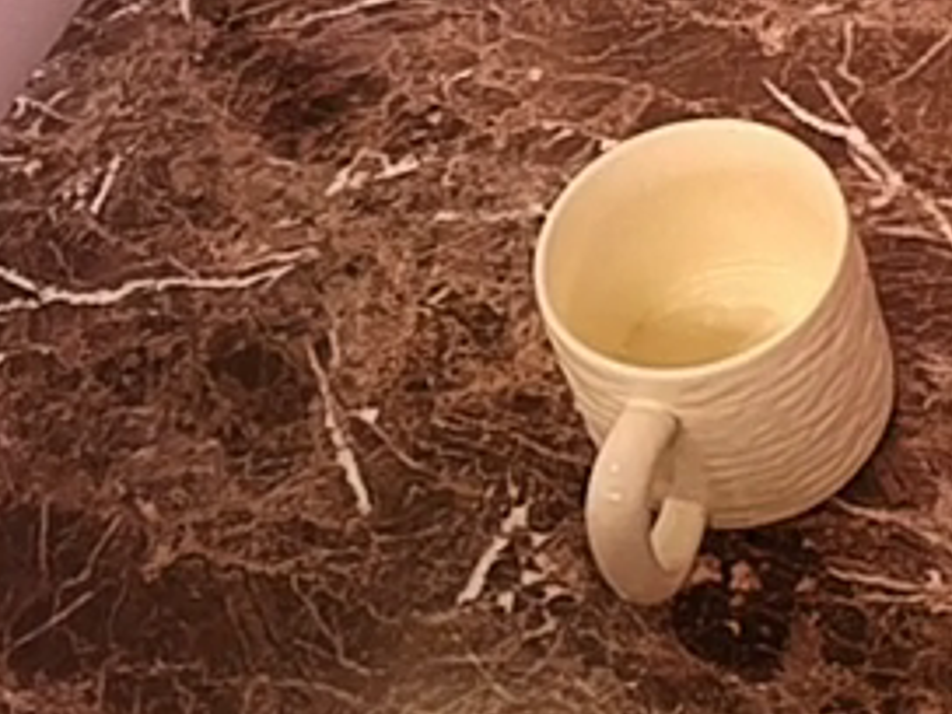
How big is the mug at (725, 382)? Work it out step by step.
Actual span ≈ 11.9 cm
Edge pixels: (671, 128), (755, 521)
Apparent span = √((755 - 671)² + (521 - 128)²) = 402 px
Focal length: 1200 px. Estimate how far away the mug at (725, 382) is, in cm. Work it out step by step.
Distance from the camera = focal length · actual span / apparent span = 1200 · 11.9 / 402 = 35.5 cm
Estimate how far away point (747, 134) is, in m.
0.325
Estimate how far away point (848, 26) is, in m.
0.433
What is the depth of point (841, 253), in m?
0.290
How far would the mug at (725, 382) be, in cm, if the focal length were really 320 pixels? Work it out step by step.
Distance from the camera = focal length · actual span / apparent span = 320 · 11.9 / 402 = 9.5 cm
